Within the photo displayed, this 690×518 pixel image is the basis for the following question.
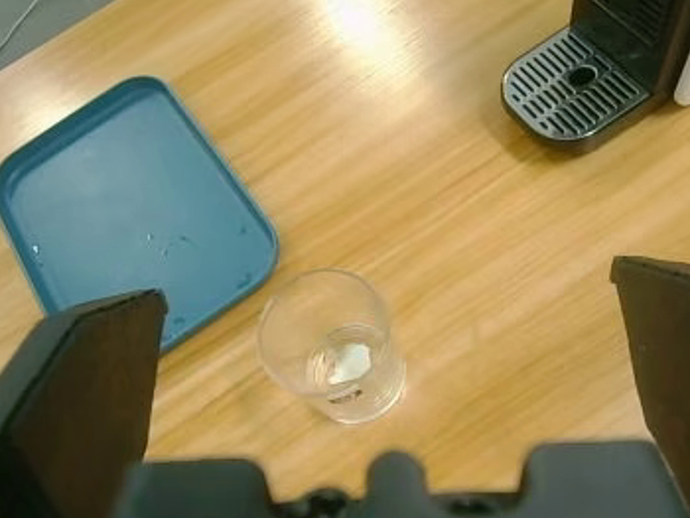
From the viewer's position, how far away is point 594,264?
14.60 inches

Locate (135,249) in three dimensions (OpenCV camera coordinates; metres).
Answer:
(-0.158, -0.006, 0.459)

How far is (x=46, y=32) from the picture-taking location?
6.061 ft

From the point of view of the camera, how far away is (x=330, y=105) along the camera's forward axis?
0.482 meters

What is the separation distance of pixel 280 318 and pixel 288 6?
0.958ft

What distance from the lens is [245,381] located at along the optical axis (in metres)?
0.390

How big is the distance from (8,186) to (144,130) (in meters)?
0.122

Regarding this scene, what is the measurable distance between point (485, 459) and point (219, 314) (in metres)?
0.205

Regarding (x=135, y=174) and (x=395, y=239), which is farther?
(x=135, y=174)

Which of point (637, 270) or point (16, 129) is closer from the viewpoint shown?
point (637, 270)

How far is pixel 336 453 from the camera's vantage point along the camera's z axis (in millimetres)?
354

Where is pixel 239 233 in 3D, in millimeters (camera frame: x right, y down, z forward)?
(-77, -18, 443)

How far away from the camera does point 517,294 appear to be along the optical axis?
374 mm

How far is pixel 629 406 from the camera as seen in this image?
1.069 feet

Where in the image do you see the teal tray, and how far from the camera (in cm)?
(127,205), 48.0 cm

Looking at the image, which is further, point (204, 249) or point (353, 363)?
point (204, 249)

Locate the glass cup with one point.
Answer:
(334, 345)

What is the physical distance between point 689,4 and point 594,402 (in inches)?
9.02

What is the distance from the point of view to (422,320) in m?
0.381
